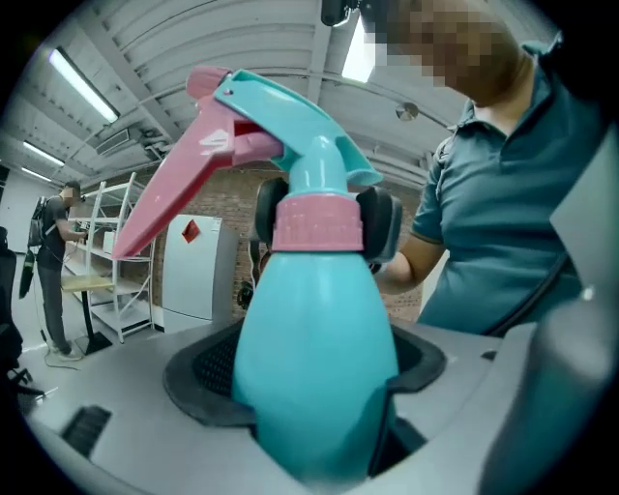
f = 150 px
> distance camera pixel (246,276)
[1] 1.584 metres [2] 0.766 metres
1
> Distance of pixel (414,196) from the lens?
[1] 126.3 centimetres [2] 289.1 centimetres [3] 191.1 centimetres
3
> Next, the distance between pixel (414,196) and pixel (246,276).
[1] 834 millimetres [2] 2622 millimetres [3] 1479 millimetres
2
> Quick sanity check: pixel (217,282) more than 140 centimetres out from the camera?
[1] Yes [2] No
2
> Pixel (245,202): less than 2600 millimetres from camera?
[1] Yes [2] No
1
